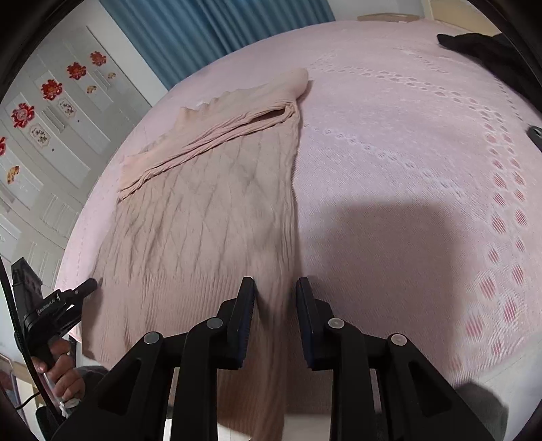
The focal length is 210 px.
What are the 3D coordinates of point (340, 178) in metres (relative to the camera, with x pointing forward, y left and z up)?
(0.165, -0.054, 0.044)

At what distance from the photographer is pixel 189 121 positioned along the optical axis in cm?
38.1

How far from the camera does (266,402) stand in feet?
0.314

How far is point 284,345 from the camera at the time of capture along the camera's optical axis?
0.369 ft

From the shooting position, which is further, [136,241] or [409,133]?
[136,241]

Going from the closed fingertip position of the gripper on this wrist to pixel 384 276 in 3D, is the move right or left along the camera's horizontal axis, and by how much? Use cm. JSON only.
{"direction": "right", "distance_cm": 6.6}

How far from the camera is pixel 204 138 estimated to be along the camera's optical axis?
10.76 inches

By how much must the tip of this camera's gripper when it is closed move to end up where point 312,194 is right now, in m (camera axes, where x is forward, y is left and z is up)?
(0.038, -0.029, 0.067)

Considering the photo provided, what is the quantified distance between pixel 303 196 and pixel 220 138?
0.562ft

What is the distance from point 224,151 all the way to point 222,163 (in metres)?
0.027

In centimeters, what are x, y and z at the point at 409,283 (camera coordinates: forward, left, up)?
(10.5, -8.1, -3.1)

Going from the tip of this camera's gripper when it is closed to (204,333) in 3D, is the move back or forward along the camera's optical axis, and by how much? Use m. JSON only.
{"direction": "back", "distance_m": 0.059}

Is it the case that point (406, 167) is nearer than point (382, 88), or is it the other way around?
point (406, 167)

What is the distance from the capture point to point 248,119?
9.73 inches

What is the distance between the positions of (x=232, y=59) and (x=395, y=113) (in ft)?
3.542

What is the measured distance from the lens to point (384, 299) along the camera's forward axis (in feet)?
0.352

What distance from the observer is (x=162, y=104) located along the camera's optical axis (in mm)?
864

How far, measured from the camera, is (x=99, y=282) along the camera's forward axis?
0.763 ft

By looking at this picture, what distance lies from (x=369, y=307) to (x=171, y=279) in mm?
163

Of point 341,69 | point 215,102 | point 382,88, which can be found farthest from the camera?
point 215,102

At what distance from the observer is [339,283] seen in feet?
0.406

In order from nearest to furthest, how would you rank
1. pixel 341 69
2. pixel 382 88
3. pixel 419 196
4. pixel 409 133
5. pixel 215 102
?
pixel 419 196 < pixel 409 133 < pixel 382 88 < pixel 341 69 < pixel 215 102

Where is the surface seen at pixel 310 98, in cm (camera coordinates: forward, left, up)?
(25.8, -5.1, 19.3)

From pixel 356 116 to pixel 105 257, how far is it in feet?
1.345

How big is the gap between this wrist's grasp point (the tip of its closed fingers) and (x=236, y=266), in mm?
39

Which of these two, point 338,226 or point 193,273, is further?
point 193,273

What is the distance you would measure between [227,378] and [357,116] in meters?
0.276
